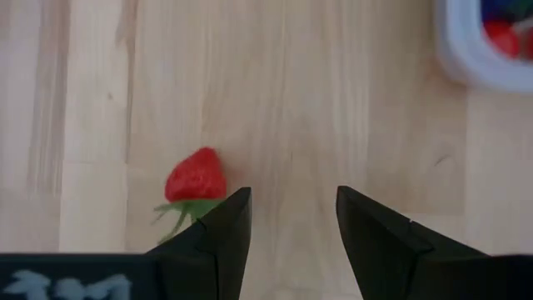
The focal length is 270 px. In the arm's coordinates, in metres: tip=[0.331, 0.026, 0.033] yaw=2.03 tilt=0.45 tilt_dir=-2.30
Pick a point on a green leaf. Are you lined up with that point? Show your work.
Green leaf: pixel (193, 207)
Going straight down, the gripper lands at: (300, 190)
Error right in the picture ≈ -0.051 m
Error up in the picture ≈ -0.007 m
Picture right, in the arm's axes = (cos(yaw), sin(yaw)) = (cos(2.03), sin(2.03)) = (-0.443, 0.896)
Picture up, in the arm's axes = (-sin(yaw), cos(yaw)) = (-0.896, -0.443)
Move = error right * picture right + error up * picture up = -0.051 * (-0.443, 0.896) + (-0.007) * (-0.896, -0.443) = (0.029, -0.043) m
Target = tip + move = (0.331, 0.026) + (0.029, -0.043) = (0.360, -0.017) m
Distance to move = sqrt(0.029^2 + (-0.043)^2) = 0.052 m
Lined up (within 0.02 m)? 0.052 >= 0.02, so no
